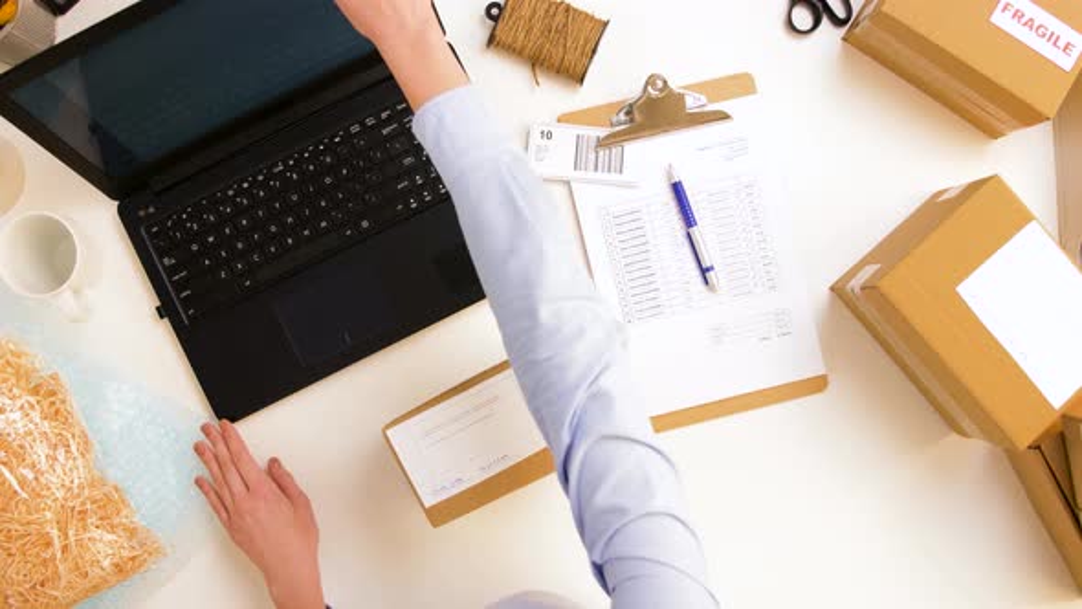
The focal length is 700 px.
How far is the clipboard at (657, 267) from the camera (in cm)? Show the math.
Edge pixels: (681, 86), (760, 407)
Physical size across the view ≈ 33.8 cm
Size in the image = sqrt((760 - 681)^2 + (407 - 86)^2) = 331 px
Distance from the camera = focal length * physical size / size in the image = 700 * 33.8 / 331 = 71.5 cm
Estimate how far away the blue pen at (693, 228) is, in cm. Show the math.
Edge pixels: (668, 165), (716, 292)
Physical size across the view ≈ 13.8 cm
Size in the image = sqrt((716 - 668)^2 + (292 - 165)^2) = 136 px
Distance from the camera = focal length * physical size / size in the image = 700 * 13.8 / 136 = 71.0 cm
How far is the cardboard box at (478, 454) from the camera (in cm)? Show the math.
Edge pixels: (405, 478), (530, 415)
Physical size across the view ≈ 13.5 cm
Size in the image = sqrt((530 - 405)^2 + (478 - 415)^2) = 140 px
Distance from the camera = focal length * physical size / size in the image = 700 * 13.5 / 140 = 67.5 cm
